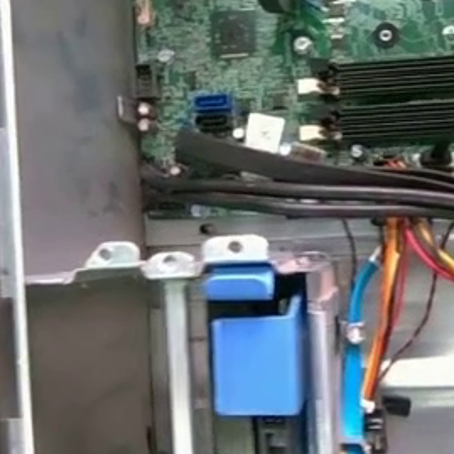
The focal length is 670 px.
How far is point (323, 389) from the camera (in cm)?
18.6
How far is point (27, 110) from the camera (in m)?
0.23
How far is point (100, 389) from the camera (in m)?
0.28
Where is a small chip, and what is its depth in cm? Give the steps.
Pixel: (232, 26)
Edges: (233, 10), (233, 56)
Span in the image = 56 − 10 = 46 px
Actual span ≈ 2.2 cm
Distance from the camera = focal length × actual span / span in the image = 670 × 2.2 / 46 = 32.0 cm
